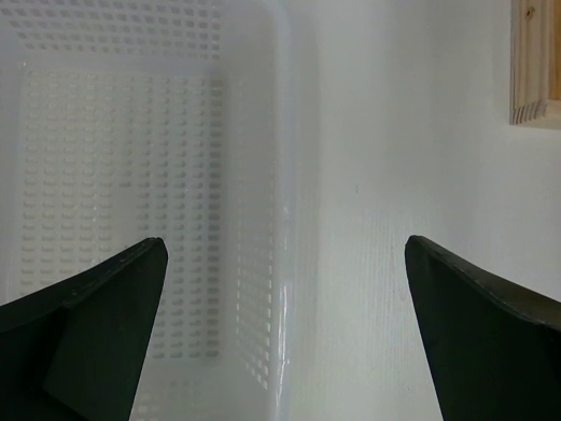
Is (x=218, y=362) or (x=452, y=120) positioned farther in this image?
(x=452, y=120)

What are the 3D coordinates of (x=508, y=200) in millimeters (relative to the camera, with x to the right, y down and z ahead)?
(237, -10, 433)

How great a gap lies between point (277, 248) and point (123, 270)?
18.8 cm

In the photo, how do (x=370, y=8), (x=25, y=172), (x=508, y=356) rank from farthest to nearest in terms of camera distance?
(x=370, y=8) → (x=25, y=172) → (x=508, y=356)

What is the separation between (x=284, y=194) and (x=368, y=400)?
0.24 metres

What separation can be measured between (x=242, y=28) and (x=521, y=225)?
13.45 inches

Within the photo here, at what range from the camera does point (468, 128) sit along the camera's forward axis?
427mm

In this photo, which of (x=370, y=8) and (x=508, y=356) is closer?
(x=508, y=356)

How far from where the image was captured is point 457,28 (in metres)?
0.43

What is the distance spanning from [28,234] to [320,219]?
0.26 metres

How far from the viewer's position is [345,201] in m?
0.41

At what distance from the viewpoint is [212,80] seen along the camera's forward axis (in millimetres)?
387

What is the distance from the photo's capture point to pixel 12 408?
70mm

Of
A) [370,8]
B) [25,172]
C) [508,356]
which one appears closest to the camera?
[508,356]

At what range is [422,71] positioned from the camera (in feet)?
1.38

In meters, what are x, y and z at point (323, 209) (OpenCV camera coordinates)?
(0.041, -0.001, 0.406)

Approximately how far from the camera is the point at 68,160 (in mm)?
369

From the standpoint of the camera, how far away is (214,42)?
346 mm

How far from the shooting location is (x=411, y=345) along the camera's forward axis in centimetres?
41.9

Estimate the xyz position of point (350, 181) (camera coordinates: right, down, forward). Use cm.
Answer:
(6.8, -2.9, 41.0)

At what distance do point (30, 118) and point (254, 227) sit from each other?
0.733 ft

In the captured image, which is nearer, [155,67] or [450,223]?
[155,67]

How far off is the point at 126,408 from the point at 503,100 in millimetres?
452
